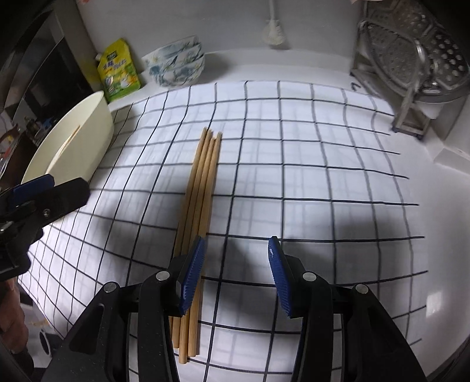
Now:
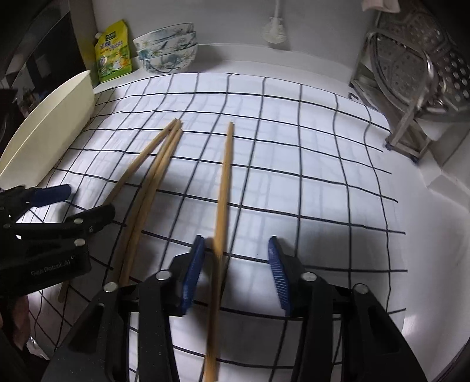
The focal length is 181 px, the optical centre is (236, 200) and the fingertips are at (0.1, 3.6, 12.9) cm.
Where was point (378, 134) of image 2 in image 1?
[384, 120]
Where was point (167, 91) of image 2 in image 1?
[188, 103]
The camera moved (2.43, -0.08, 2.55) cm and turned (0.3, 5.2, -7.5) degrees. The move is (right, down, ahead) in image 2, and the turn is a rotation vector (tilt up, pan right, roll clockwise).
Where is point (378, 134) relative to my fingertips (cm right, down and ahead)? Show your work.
Same point in image 1: (384, 120)
Lens distortion: too large to triangulate
Depth ~ 17.1 cm
Right of the camera ~ 18.6 cm
Down from the camera ~ -8.6 cm
From the fingertips = (right, down, depth) - fingertips = (18.6, -8.6, 17.1) - (0.1, 3.6, 12.9) = (18.5, -12.2, 4.2) cm
If I closed now, would that point be between the fingertips? no
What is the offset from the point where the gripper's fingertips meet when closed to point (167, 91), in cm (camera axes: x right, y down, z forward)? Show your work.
Same point in image 1: (188, 103)
Lens distortion: too large to triangulate
Depth ~ 22.1 cm
Right of the camera ~ -10.3 cm
Down from the camera ~ -16.3 cm
From the fingertips = (right, down, depth) - fingertips = (-10.3, -16.3, 22.1) - (0.1, 3.6, 12.9) = (-10.4, -19.9, 9.2) cm
If I closed now, would that point be between the fingertips? no
